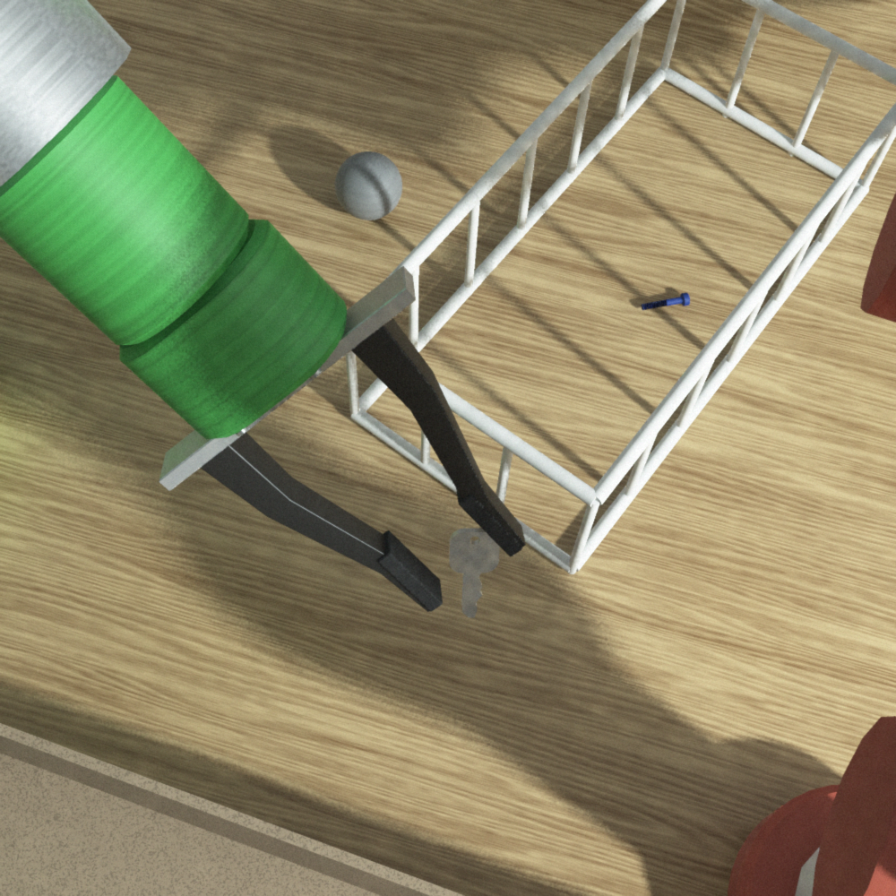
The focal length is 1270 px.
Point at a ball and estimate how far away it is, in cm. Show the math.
Location: (368, 185)
Opposite edges: (368, 151), (368, 219)
Apparent size = 219 - 151 = 68 px
Actual size: about 3.9 cm
Depth = focal length * actual size / apparent size = 1270 * 3.9 / 68 = 72.8 cm
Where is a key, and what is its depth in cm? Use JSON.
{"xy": [472, 563], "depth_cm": 49.9}
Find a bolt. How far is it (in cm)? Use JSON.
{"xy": [668, 302], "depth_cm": 73.8}
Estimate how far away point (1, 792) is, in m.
0.61
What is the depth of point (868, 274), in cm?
52.6
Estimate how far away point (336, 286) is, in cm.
74.3
